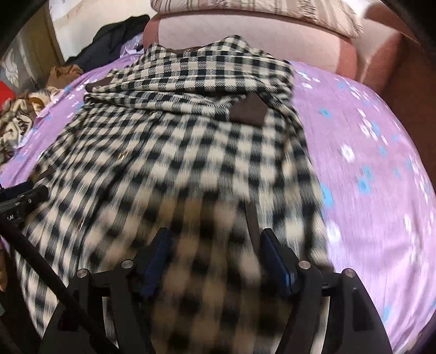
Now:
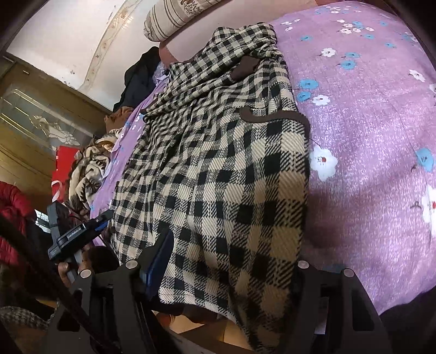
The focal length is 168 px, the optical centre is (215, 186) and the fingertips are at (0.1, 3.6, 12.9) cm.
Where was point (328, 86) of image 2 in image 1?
[341, 211]
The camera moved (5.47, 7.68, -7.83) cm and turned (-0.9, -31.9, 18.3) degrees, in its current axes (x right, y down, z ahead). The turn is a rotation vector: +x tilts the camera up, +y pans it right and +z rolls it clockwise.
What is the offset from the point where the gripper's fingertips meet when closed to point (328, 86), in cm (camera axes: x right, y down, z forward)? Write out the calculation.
Match in image 1: (341, 211)
Lens distortion: too large to triangulate
Depth by eye ≈ 12.1 cm
Right of the camera ≈ 11.7 cm
Down from the camera ≈ -10.4 cm
Offset = (right, down, depth) - fingertips = (11.7, -10.4, 12.1) - (0.1, 3.6, 12.9) = (11.6, -14.0, -0.8) cm
Between the fingers? no
